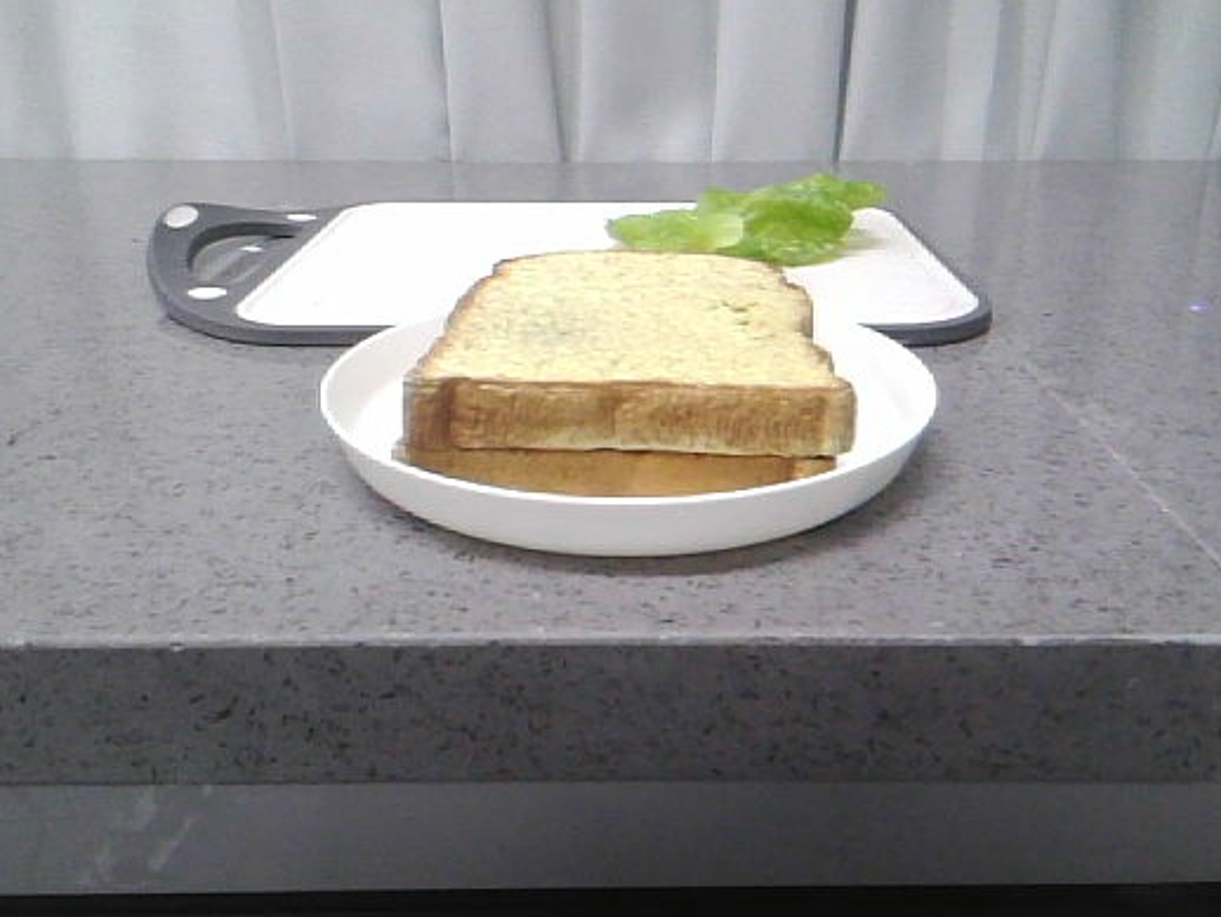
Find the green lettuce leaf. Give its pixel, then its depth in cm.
(786, 222), 54.5 cm
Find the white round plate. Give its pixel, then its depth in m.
(371, 385), 0.378 m
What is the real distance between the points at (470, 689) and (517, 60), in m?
0.648
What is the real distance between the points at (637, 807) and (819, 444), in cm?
10.5
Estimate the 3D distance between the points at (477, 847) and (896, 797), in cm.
11.1
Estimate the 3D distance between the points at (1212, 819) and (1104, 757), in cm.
6.0
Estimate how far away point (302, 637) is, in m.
0.260
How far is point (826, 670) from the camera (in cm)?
26.2
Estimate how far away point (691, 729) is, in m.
0.268
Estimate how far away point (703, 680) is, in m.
0.263
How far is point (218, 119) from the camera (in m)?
0.852
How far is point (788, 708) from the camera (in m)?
0.266
